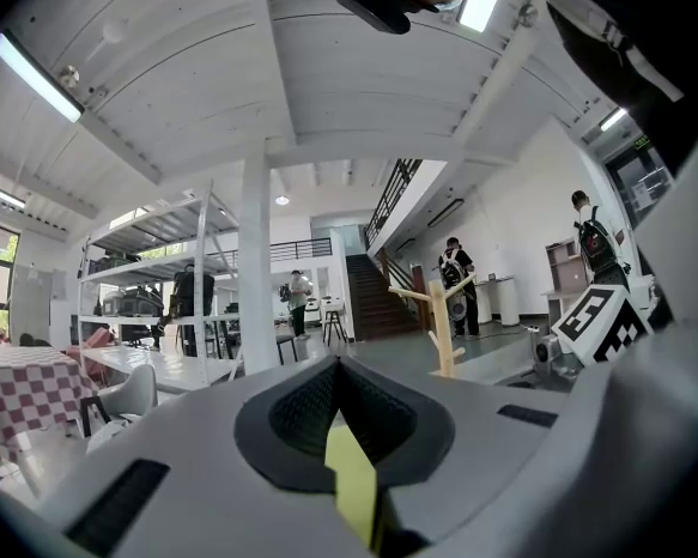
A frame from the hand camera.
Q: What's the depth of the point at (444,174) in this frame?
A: 2227 millimetres.
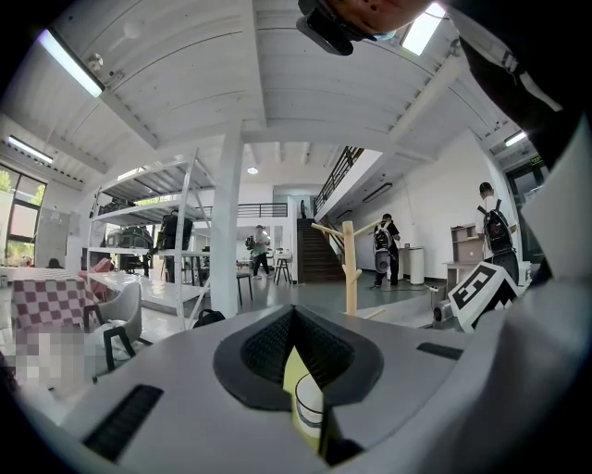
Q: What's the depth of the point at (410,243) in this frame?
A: 2854 millimetres.
